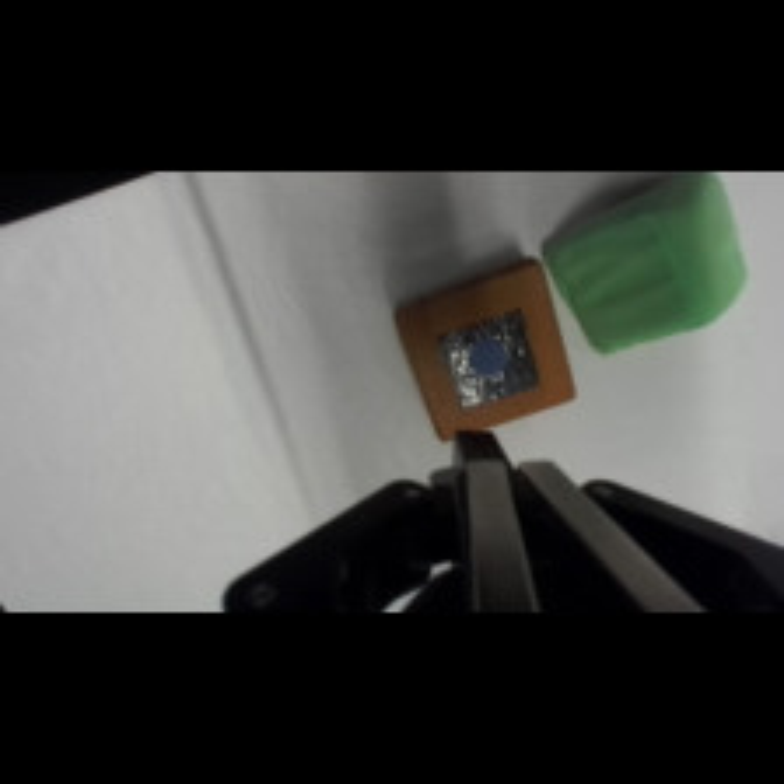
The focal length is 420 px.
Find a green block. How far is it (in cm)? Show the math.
Pixel: (666, 264)
Edges: (624, 204), (687, 329)
Span in pixels = √((687 - 624)² + (329 - 204)²) = 140 px
Physical span ≈ 7.9 cm
Distance = focal length · physical span / span in pixels = 420 · 7.9 / 140 = 23.7 cm
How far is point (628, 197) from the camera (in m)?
0.26
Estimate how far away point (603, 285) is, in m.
0.25
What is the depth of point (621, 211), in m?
0.24
